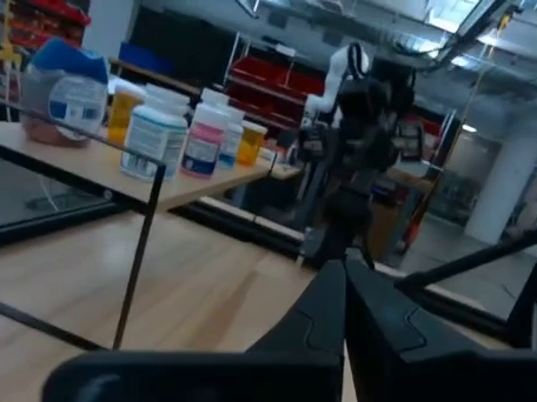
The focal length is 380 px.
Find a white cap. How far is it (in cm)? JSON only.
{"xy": [210, 115], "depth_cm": 43.2}
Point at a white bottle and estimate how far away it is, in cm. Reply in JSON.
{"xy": [158, 128], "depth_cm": 34.5}
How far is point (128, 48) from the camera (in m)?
4.311
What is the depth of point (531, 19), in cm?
367.7
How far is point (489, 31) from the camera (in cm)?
403.7
